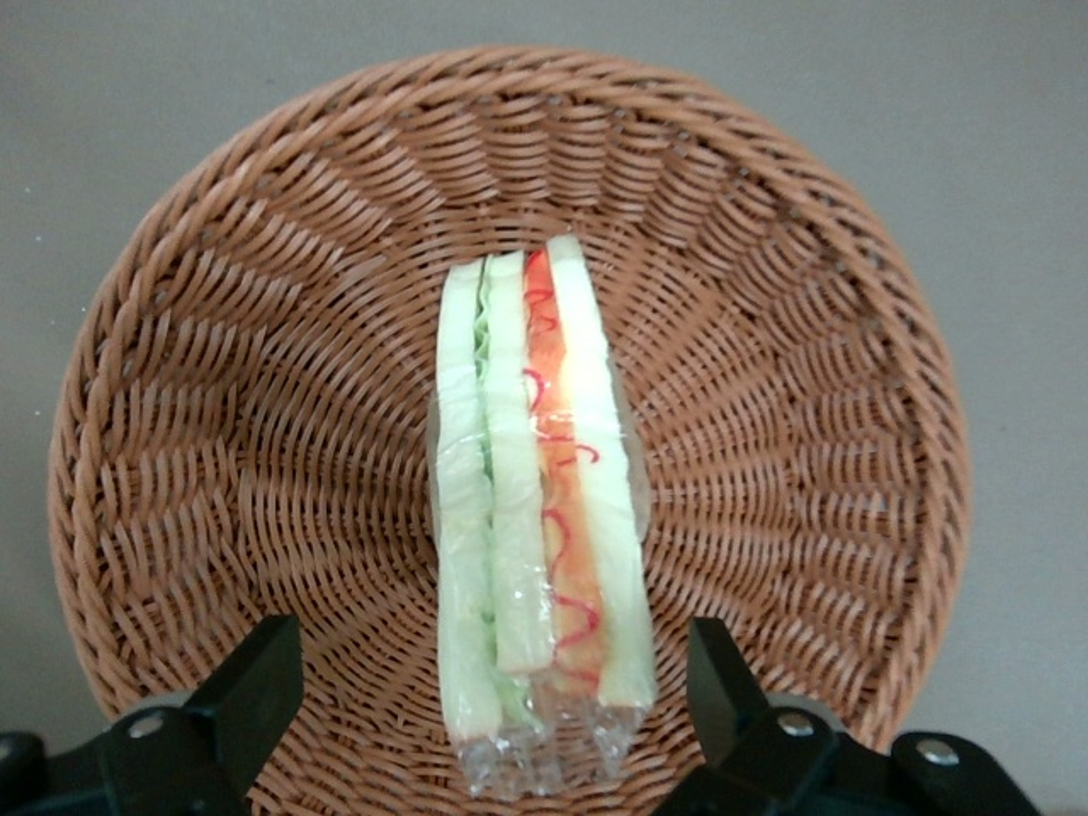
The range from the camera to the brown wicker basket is 24.4 cm.
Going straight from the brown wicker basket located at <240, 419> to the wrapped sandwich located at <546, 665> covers 16.3 cm.
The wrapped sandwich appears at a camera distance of 13.9 cm.
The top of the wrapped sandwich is 13.2 cm above the table.
